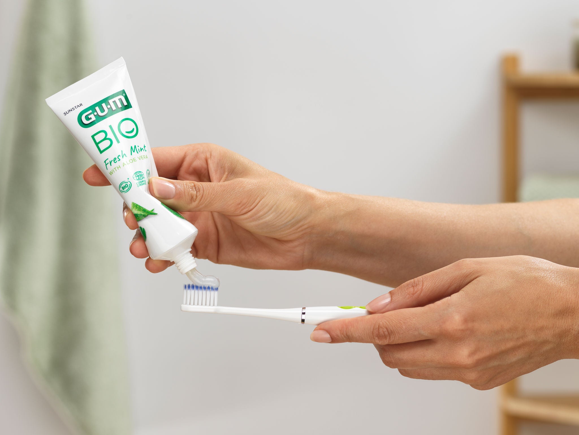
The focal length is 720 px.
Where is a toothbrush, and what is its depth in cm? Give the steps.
Location: (287, 313)
Opposite edges: (183, 300), (369, 313)
Apparent size = sqrt((369 - 183)^2 + (313 - 300)^2) = 186 px
Actual size: about 12.3 cm
Distance from the camera = focal length * actual size / apparent size = 720 * 12.3 / 186 = 47.6 cm
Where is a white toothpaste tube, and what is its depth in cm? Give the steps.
Location: (126, 160)
Opposite edges: (82, 80), (196, 283)
Apparent size = sqrt((196 - 82)^2 + (283 - 80)^2) = 233 px
Actual size: about 14.8 cm
Distance from the camera = focal length * actual size / apparent size = 720 * 14.8 / 233 = 45.7 cm
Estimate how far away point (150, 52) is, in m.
0.710
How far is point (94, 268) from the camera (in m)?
0.638
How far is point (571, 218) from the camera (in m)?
0.586
